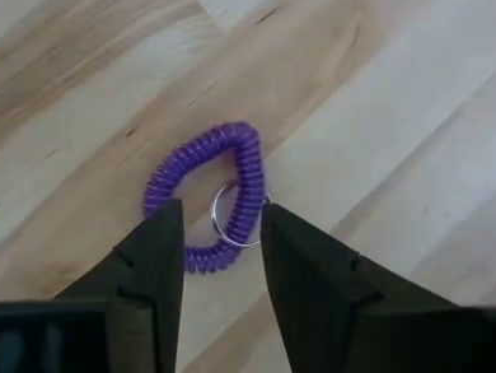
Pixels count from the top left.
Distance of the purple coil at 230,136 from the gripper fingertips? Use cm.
~3.6 centimeters
